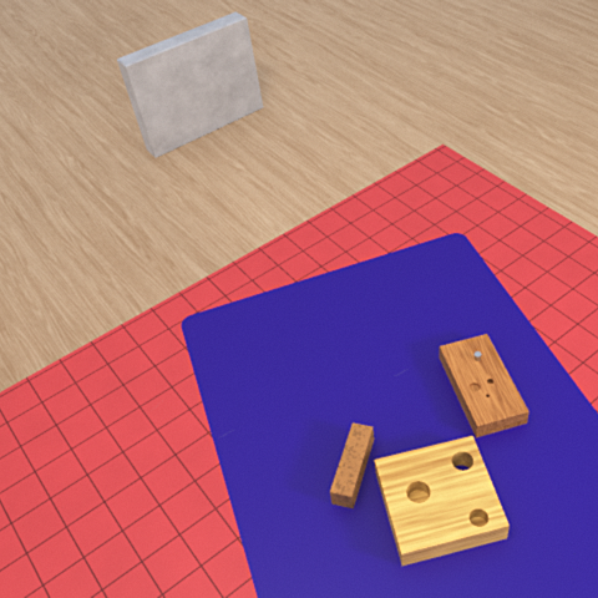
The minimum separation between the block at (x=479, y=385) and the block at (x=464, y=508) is 0.016 m.
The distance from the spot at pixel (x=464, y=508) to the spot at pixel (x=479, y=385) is 0.155 m.
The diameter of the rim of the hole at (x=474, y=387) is 0.012 m.
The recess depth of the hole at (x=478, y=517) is 0.017 m.
